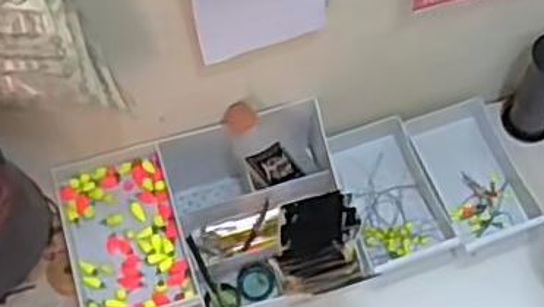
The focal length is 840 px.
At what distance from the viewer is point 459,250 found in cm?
73.7

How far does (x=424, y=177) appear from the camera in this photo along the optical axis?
0.757 m

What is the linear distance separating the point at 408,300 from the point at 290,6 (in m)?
0.301

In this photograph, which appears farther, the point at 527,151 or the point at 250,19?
the point at 527,151

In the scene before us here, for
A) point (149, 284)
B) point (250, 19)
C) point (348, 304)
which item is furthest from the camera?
point (348, 304)

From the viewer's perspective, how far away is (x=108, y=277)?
66.5 centimetres

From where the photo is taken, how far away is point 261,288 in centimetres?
74.1

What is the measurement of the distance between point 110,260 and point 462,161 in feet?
1.107

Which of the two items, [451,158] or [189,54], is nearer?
[189,54]

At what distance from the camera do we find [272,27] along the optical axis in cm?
59.2

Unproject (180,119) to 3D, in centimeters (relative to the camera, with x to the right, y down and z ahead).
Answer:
(-7.4, -2.8, 68.3)

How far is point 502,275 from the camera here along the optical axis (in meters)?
0.749

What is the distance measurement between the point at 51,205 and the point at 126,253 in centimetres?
7.1

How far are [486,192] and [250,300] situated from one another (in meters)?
0.244

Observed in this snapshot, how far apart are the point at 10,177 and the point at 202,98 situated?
0.530ft

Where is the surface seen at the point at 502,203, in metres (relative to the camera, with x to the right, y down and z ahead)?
(0.216, 0.047, 0.773)

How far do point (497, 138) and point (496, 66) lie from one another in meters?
0.070

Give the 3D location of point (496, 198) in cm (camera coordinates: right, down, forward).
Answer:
(21.1, 4.2, 77.7)

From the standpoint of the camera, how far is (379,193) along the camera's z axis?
78.6cm

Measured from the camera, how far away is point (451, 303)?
2.424 feet

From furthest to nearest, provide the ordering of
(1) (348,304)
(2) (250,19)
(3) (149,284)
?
(1) (348,304) > (3) (149,284) > (2) (250,19)

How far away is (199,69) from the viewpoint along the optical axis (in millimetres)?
644

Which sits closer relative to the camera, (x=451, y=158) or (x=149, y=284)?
(x=149, y=284)
